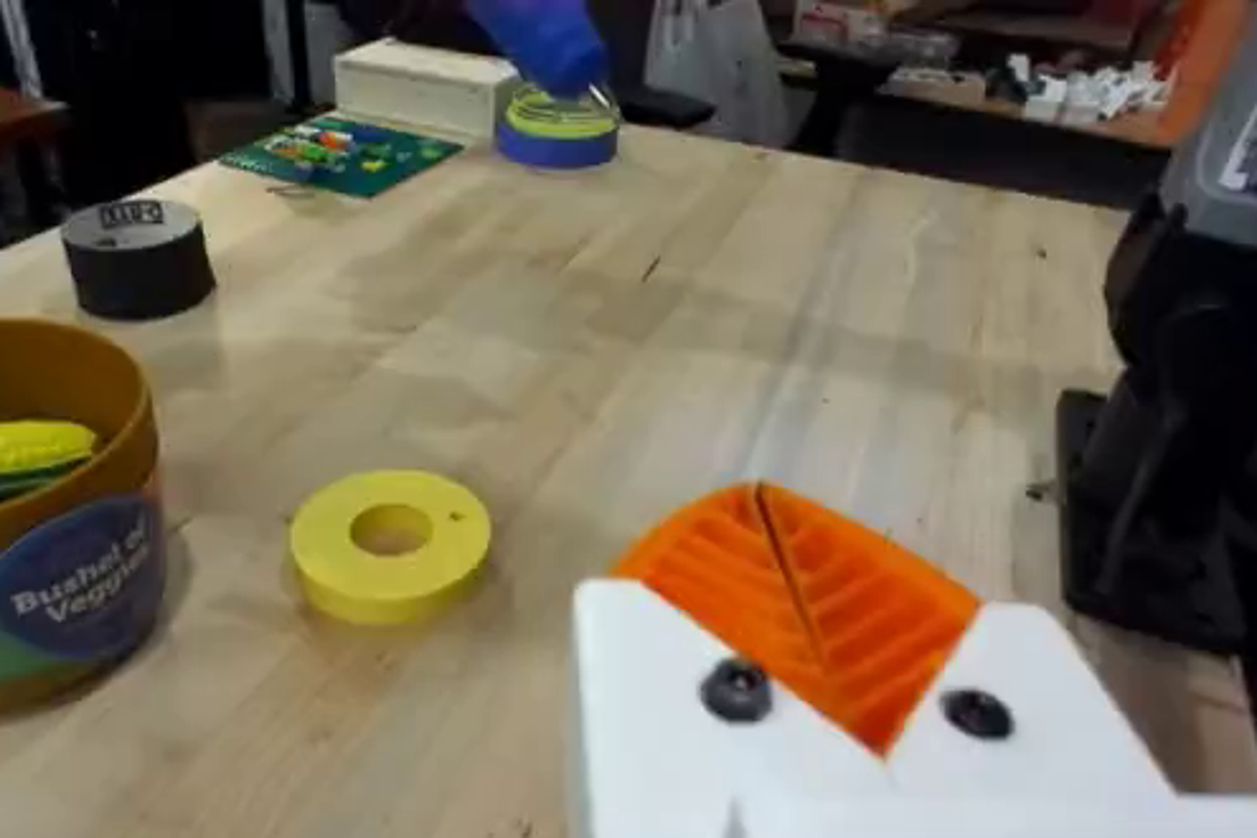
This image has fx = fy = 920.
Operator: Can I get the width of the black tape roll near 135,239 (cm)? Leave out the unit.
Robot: 8.3
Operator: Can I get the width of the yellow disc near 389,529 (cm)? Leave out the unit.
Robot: 8.6
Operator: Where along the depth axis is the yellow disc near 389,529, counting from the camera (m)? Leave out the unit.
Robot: 0.429
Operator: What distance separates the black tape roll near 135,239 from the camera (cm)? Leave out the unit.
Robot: 57.9
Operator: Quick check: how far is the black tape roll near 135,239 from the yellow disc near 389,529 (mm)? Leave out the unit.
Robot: 291
